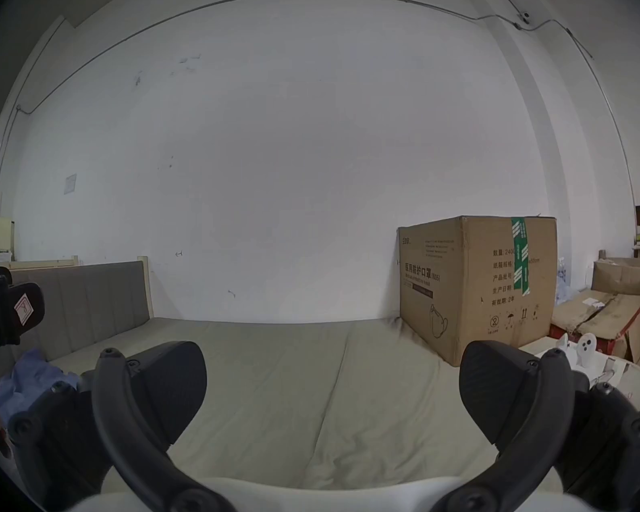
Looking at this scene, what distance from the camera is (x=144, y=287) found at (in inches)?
45.08

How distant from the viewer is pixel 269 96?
3.819ft

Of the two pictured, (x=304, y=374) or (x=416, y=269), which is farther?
(x=416, y=269)

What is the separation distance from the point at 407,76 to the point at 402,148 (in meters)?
0.584

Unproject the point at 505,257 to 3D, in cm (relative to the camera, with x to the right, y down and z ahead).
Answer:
(61.7, 1.9, 60.1)

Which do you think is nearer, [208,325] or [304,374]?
[304,374]

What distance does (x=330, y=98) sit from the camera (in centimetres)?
116.7

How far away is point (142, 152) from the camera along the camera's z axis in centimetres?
116.8

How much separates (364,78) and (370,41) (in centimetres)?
41.2

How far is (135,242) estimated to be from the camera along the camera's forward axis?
1.198m

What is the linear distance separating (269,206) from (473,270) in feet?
3.305

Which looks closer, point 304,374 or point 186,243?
point 304,374

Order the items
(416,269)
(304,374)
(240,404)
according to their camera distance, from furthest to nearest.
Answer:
(416,269)
(304,374)
(240,404)

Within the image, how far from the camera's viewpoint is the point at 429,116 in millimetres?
1167

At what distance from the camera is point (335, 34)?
113.0 cm

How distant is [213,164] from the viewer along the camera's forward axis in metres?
1.184

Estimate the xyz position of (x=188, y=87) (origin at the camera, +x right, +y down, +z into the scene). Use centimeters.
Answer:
(-96.1, -115.9, 114.7)

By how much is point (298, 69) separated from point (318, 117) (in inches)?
16.49

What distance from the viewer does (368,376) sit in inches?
25.65

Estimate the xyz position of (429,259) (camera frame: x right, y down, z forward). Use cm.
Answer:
(43.8, 2.1, 84.8)

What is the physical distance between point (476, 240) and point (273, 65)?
1566 mm

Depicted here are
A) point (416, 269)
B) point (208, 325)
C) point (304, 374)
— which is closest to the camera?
point (304, 374)

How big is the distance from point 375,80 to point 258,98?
29.88 inches
